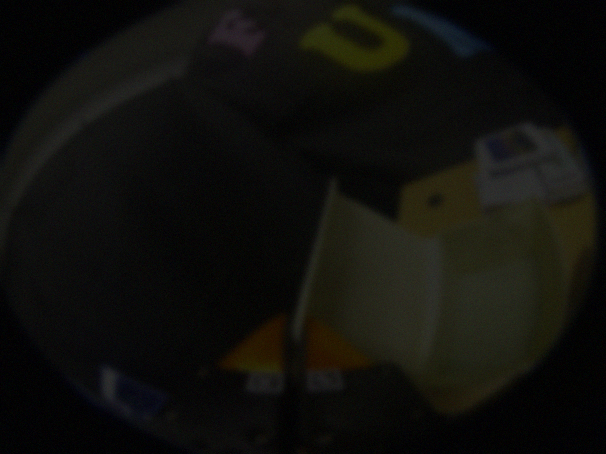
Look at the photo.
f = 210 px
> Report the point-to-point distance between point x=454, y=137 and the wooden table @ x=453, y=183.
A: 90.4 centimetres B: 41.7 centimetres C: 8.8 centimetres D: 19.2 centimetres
D: 19.2 centimetres
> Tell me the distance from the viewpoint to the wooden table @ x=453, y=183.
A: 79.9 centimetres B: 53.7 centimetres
B: 53.7 centimetres
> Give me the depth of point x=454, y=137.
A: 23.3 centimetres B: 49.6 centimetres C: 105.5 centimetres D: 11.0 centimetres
B: 49.6 centimetres
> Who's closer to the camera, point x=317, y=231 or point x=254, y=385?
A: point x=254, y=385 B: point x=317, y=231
A: point x=254, y=385
